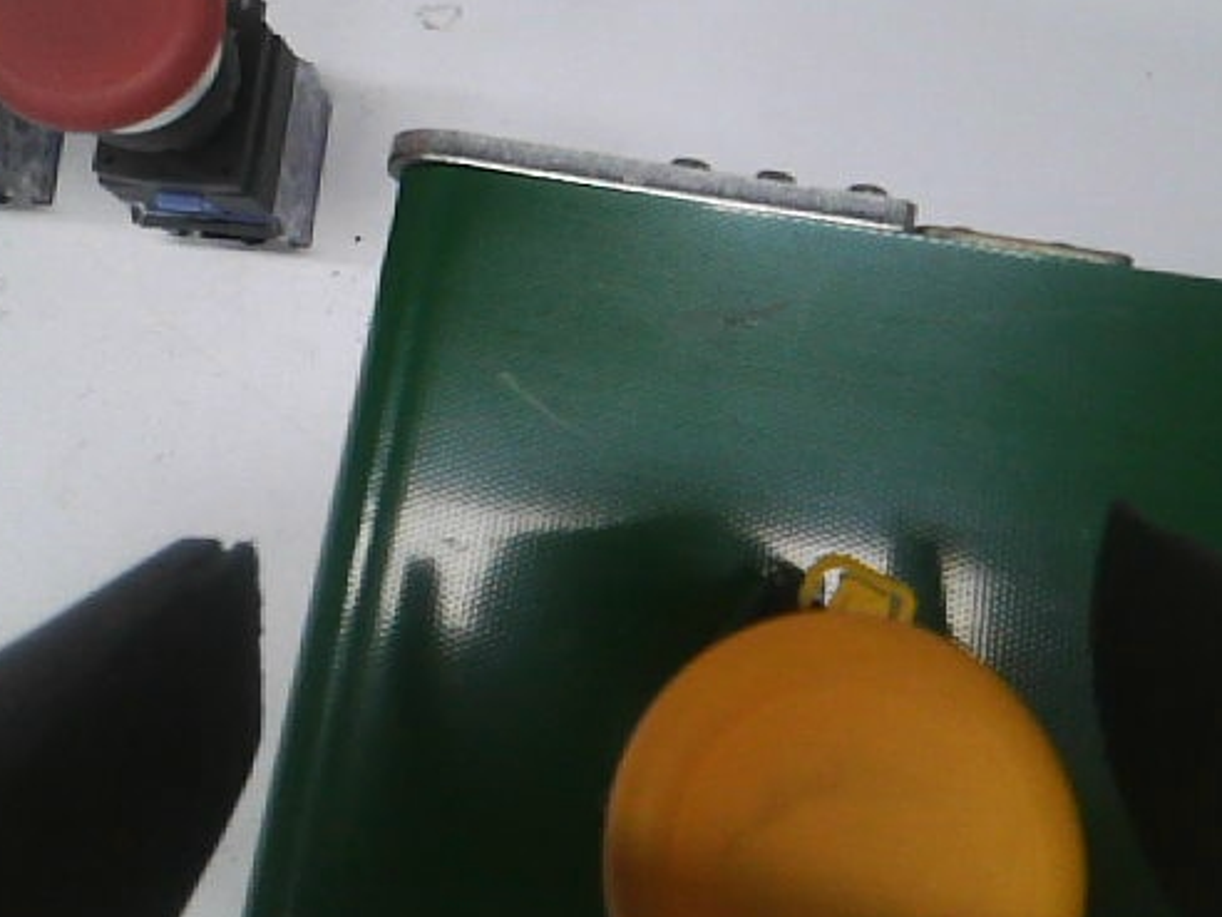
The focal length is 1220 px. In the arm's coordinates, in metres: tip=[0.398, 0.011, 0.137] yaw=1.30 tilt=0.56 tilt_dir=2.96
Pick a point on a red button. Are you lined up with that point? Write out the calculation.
Red button: at (95, 3)
Going straight down, the gripper lands at: (675, 688)
Gap right in the image ~ -0.091 m
Gap up in the image ~ 0.092 m
Image right, in the arm's axes = (cos(yaw), sin(yaw)) = (cos(1.30), sin(1.30)) = (0.267, 0.964)
Image up, in the arm's axes = (-sin(yaw), cos(yaw)) = (-0.964, 0.267)
Move = gap right * image right + gap up * image up = -0.091 * (0.267, 0.964) + 0.092 * (-0.964, 0.267) = (-0.113, -0.063) m
New position = tip + move = (0.398, 0.011) + (-0.113, -0.063) = (0.285, -0.052) m
Distance to move = sqrt((-0.113)**2 + (-0.063)**2) = 0.129 m
Lined up (within 0.02 m)? 0.129 >= 0.02, so no
